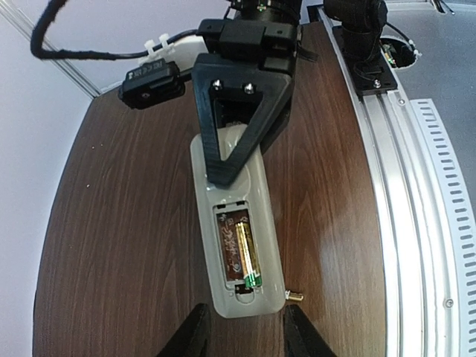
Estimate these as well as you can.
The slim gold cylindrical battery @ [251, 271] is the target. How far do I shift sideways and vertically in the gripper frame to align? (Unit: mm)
right: 3 millimeters and down: 24 millimeters

